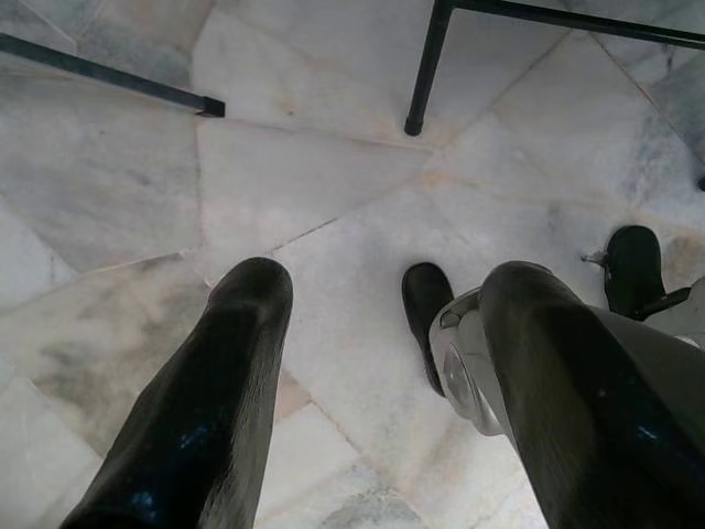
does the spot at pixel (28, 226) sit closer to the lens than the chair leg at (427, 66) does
No

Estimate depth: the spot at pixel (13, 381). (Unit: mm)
Somewhere near 653mm.

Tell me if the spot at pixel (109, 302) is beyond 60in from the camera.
No

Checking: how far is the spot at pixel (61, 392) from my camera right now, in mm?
Looks like 650mm.

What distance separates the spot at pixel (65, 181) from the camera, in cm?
That's 62.4cm.

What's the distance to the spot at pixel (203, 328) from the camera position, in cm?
It's roughly 7.0cm from the lens.

